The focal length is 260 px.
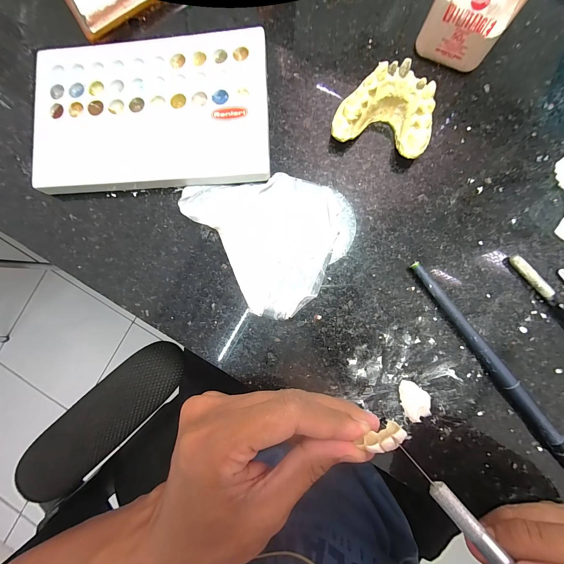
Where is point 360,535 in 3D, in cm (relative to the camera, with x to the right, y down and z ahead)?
(7.7, 25.0, 25.2)

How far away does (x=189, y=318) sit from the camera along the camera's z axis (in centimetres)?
16.7

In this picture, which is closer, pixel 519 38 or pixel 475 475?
pixel 475 475

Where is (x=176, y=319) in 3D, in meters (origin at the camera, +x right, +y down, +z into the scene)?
(-0.068, 0.024, 0.167)

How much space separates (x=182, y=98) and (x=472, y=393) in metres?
0.25

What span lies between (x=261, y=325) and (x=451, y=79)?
0.20 m

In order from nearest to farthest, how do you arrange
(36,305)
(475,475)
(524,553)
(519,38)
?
(524,553), (475,475), (519,38), (36,305)

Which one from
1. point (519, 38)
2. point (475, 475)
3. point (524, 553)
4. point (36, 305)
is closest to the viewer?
point (524, 553)

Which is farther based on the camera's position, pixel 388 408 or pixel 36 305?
pixel 36 305

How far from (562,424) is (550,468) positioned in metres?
0.03

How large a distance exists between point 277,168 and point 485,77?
14.0 centimetres

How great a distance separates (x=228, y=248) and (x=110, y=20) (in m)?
0.17

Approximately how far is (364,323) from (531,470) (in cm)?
12.2

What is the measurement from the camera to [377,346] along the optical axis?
0.16 m

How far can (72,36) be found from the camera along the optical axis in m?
0.19

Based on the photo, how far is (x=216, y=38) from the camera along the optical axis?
0.17m

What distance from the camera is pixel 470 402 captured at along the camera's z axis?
0.15m

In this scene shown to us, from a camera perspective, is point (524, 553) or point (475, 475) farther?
point (475, 475)

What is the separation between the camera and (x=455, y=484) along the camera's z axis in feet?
0.49

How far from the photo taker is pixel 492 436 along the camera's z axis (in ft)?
0.50

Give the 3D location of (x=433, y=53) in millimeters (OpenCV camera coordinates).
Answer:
(91, -138, 166)

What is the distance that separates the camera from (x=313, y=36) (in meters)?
0.18

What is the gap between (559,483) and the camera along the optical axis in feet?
0.48
